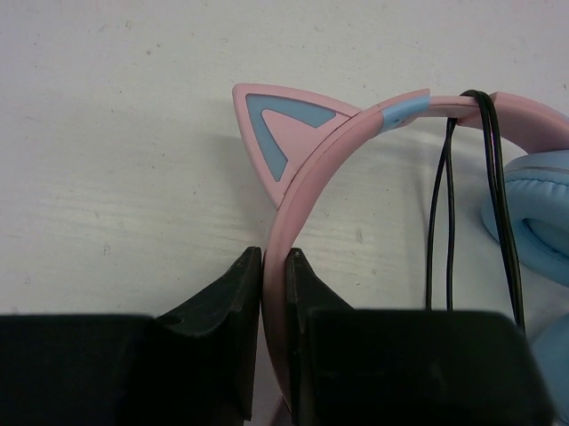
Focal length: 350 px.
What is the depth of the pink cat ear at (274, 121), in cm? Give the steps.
True size ≈ 4.0 cm
Edge pixels: (234, 88), (311, 153)
Size in the image = sqrt((311 - 234)^2 + (153 - 88)^2) = 101 px
Distance = focal length * true size / size in the image = 350 * 4.0 / 101 = 13.9 cm
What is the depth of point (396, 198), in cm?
18.9
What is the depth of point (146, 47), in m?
0.178
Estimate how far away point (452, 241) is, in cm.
18.6
